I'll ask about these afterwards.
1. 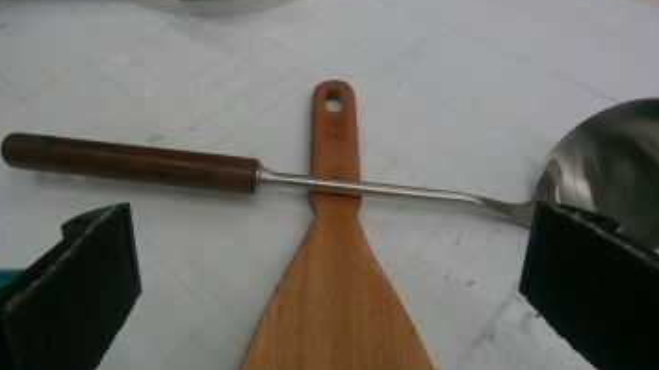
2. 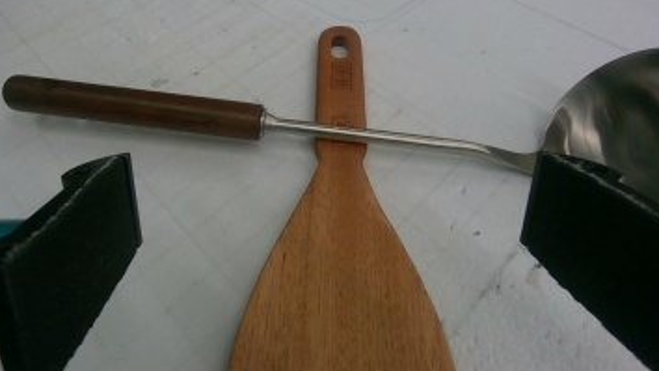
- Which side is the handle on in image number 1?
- Left
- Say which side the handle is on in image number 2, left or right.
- Left
